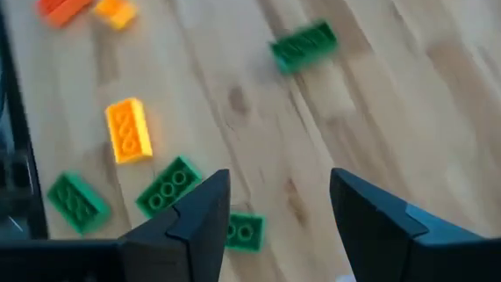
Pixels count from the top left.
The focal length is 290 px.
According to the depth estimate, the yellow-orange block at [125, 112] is 12 inches from the camera.
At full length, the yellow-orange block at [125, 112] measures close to 3 inches.
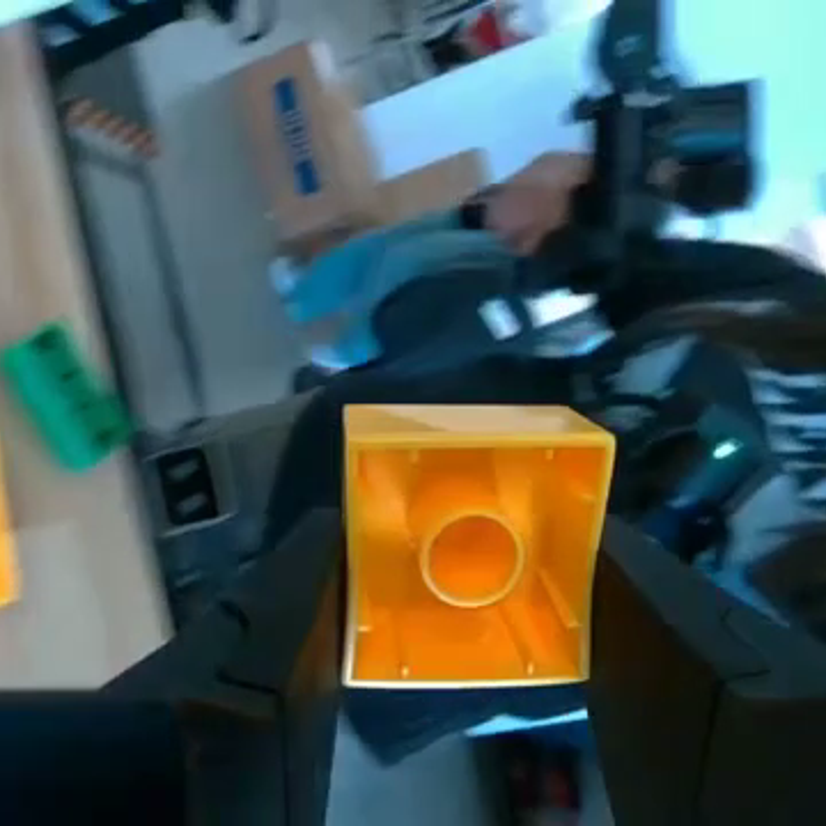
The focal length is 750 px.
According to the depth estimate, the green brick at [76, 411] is 13 inches from the camera.
